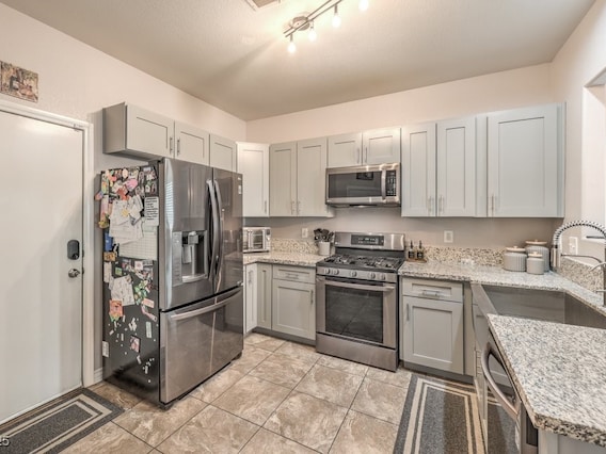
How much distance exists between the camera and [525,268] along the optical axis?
2.40 meters

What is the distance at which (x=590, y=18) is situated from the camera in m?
1.92

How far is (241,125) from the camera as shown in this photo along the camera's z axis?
3.90 m

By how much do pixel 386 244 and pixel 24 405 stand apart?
3162 millimetres

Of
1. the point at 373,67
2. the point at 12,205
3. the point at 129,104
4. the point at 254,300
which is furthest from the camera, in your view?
the point at 254,300

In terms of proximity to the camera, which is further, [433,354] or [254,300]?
[254,300]

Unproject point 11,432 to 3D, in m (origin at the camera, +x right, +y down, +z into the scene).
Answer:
(-1.80, 1.26, 1.67)

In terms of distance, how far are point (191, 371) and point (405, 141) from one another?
2681 millimetres

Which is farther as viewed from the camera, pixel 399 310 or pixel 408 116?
pixel 408 116

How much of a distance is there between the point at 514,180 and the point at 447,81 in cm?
117

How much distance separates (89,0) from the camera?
1.71m

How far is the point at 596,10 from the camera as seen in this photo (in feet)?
6.06

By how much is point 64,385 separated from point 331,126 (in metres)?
3.47

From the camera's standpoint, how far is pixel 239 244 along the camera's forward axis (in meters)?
2.61

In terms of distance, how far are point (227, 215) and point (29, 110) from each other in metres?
1.49

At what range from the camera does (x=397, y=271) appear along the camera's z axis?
247cm

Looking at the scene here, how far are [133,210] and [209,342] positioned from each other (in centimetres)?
116

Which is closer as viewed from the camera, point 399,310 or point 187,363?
point 187,363

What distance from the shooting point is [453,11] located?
189 cm

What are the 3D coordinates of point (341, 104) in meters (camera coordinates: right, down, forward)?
(0.44, -1.43, 3.36)

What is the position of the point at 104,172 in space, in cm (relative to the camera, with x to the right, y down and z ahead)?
(-156, -43, 216)

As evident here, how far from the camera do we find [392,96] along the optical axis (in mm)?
3094

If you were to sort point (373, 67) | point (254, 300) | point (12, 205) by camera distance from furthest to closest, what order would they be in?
point (254, 300), point (373, 67), point (12, 205)
